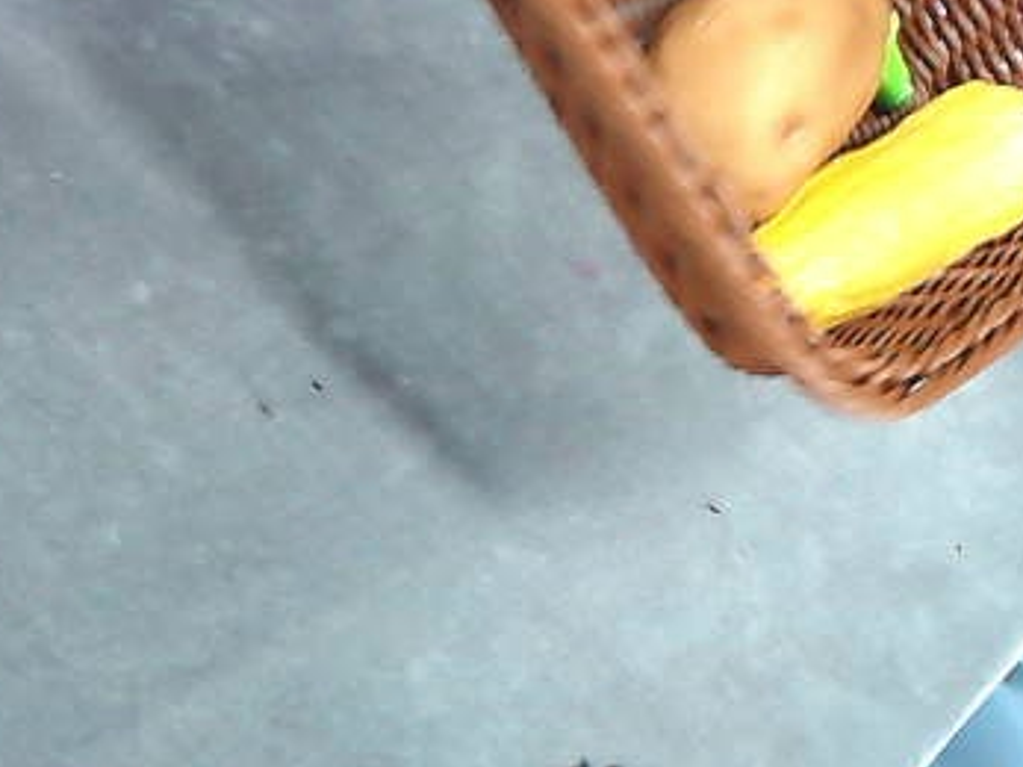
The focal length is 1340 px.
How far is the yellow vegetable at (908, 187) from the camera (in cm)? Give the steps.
Physical span ≈ 4.6 cm
Edge pixels: (879, 139), (952, 260)
Apparent span = √((952 − 879)² + (260 − 139)²) = 141 px
Depth = focal length × physical span / apparent span = 1340 × 4.6 / 141 = 43.7 cm
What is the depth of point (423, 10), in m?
0.658
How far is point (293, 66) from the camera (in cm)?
59.1
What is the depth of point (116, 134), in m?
0.522
